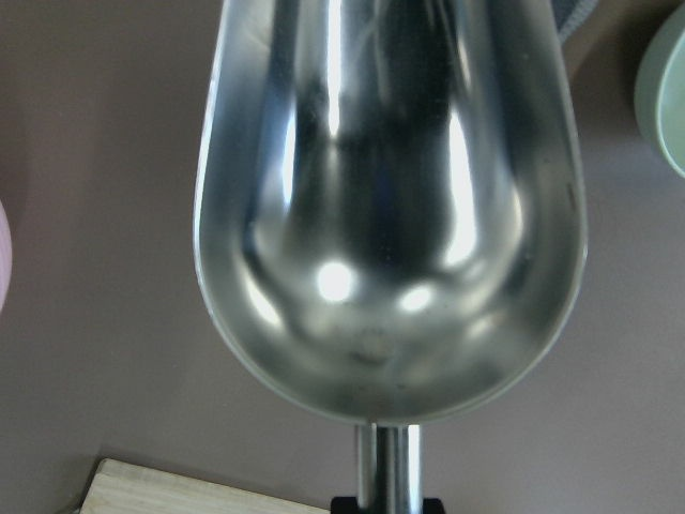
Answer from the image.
Which of these is closer to the viewer: point [627, 255] or point [393, 81]?
A) point [393, 81]
B) point [627, 255]
A) point [393, 81]
Which of these is closer to the viewer: point [253, 111] or point [186, 41]?
A) point [253, 111]
B) point [186, 41]
A) point [253, 111]
I'd like the distance from the camera to point [386, 181].
A) 14.4 cm
B) 31.4 cm
C) 6.6 cm
A) 14.4 cm
In three-dimensional space, how far apart are point [186, 41] and point [627, 255]?
A) 149.2 cm
B) 17.9 cm
C) 36.3 cm
D) 73.6 cm
C) 36.3 cm
depth from camera for point [286, 273]
A) 25.5 cm
B) 14.5 cm
B) 14.5 cm
Looking at this photo, what's the depth of point [462, 380]?
A) 66.1 cm
B) 38.7 cm
C) 13.3 cm
D) 22.7 cm
C) 13.3 cm
